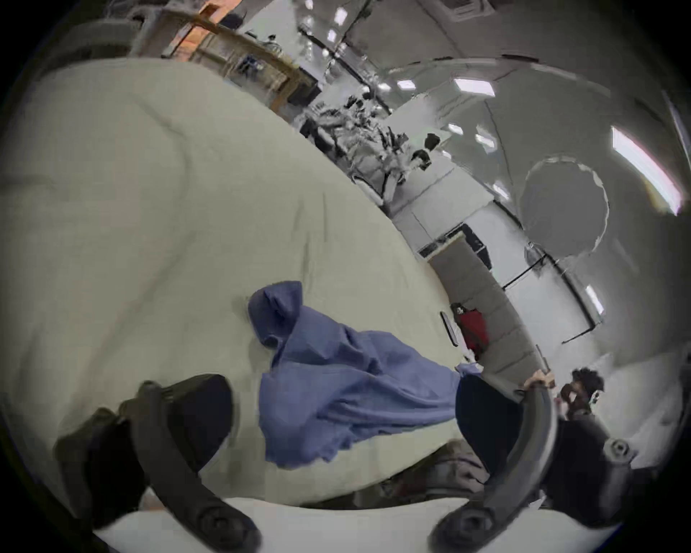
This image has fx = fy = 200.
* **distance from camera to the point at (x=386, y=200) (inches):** 106.4
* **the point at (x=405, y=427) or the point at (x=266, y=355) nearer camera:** point at (x=266, y=355)
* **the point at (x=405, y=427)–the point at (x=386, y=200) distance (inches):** 112.1
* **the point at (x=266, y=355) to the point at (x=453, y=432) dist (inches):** 16.1
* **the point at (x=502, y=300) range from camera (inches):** 38.2
